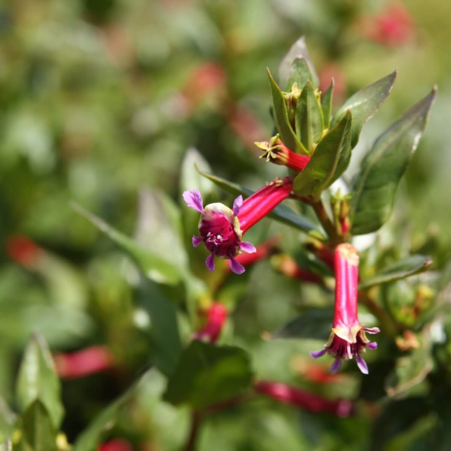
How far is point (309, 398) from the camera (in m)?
0.491
